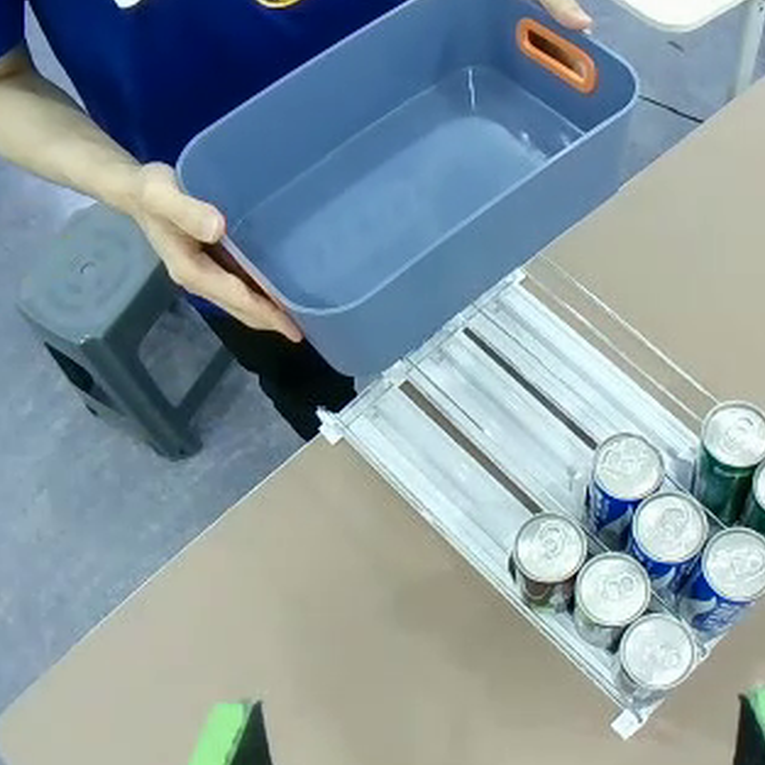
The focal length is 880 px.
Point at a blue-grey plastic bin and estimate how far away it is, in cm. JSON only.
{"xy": [421, 160], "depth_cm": 64.5}
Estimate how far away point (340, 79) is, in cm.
58.8
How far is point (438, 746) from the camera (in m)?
0.680
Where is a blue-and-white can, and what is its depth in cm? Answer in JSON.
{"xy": [736, 570], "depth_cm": 57.8}
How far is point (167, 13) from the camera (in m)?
0.571
